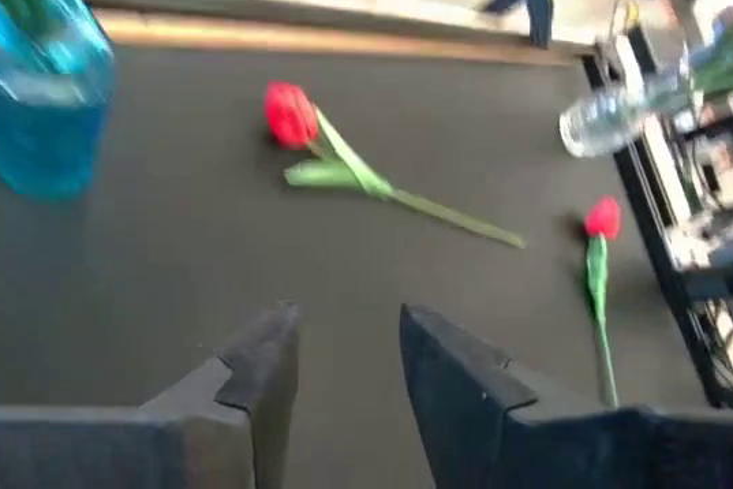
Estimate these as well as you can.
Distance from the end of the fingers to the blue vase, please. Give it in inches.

approximately 6.2 inches

